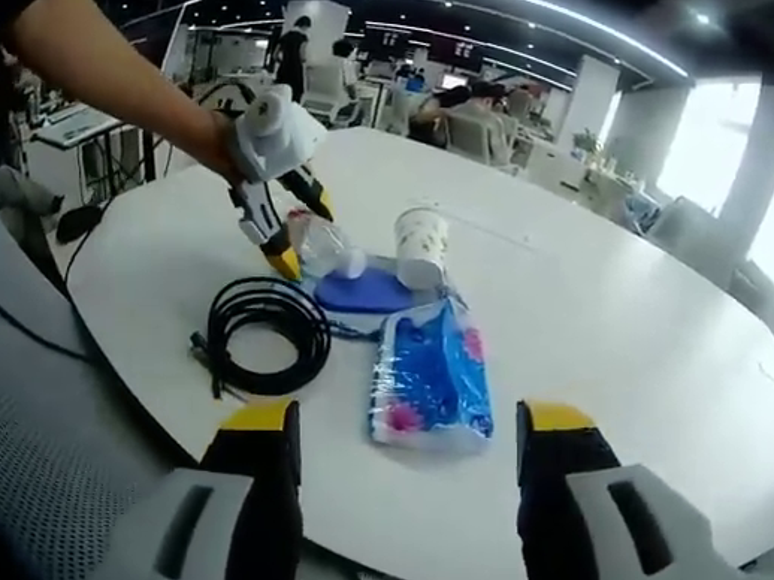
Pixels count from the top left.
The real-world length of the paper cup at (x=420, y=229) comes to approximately 10.1 centimeters.
